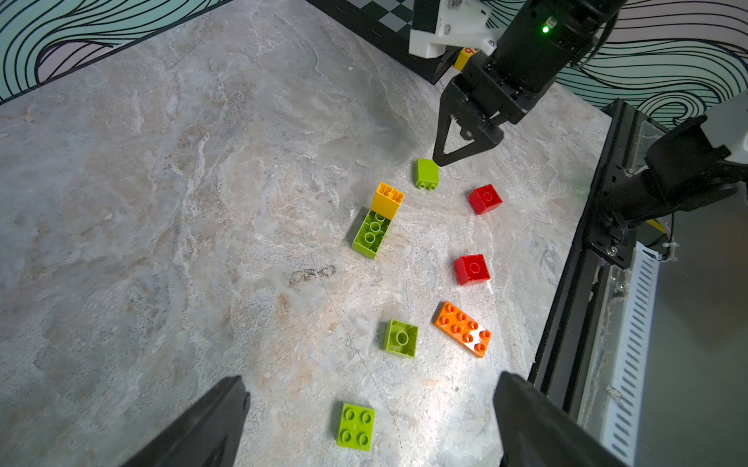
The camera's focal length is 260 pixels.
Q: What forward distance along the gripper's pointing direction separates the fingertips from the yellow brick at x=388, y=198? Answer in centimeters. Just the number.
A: 22.9
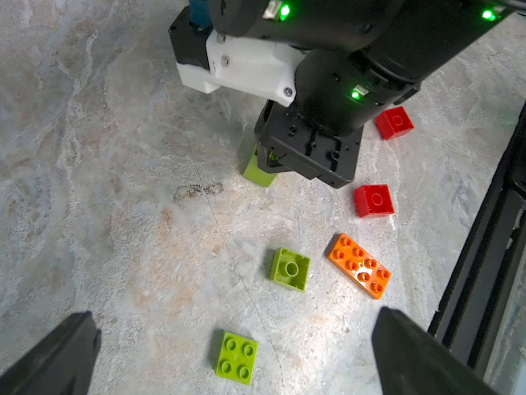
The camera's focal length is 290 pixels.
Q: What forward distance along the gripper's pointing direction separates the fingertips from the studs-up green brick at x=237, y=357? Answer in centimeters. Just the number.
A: 9.8
